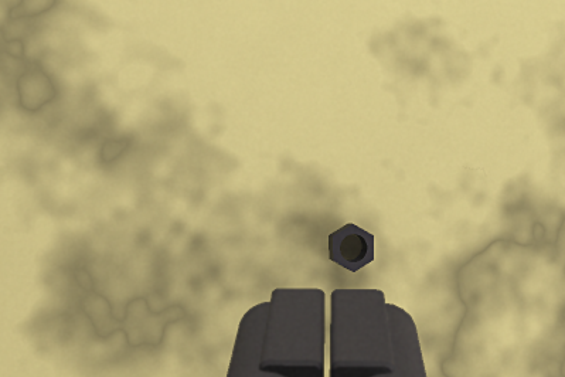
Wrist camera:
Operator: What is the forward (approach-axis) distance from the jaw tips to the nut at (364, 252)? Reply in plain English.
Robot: 9.6 centimetres forward.
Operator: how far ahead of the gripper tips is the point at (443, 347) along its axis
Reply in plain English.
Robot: Looks like 9.5 centimetres.
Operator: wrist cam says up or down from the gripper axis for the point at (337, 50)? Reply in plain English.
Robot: Move up in the image.
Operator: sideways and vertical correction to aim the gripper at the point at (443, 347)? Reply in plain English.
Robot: Jog 3.7 centimetres right and 6.4 centimetres down.
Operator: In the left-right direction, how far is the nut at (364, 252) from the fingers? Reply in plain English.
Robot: 1.1 centimetres right to line up with the nut at (364, 252).
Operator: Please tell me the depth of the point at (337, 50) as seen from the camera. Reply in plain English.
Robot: Roughly 21.6 centimetres from the viewpoint.
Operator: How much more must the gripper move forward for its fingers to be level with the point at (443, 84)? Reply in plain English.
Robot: The point at (443, 84): 12.5 centimetres.
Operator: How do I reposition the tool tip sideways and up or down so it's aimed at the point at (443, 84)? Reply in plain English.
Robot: 3.7 centimetres right and 1.6 centimetres up should do it.
